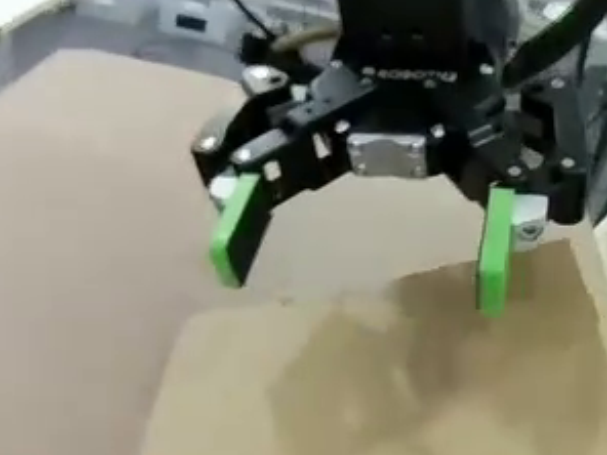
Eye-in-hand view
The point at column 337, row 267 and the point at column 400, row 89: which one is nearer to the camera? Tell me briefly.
Closer: the point at column 400, row 89
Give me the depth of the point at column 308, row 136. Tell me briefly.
Around 28.9 cm.
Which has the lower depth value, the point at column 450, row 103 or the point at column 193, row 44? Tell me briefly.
Looks like the point at column 450, row 103.
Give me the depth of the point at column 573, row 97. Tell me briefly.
The depth is 27.5 cm.
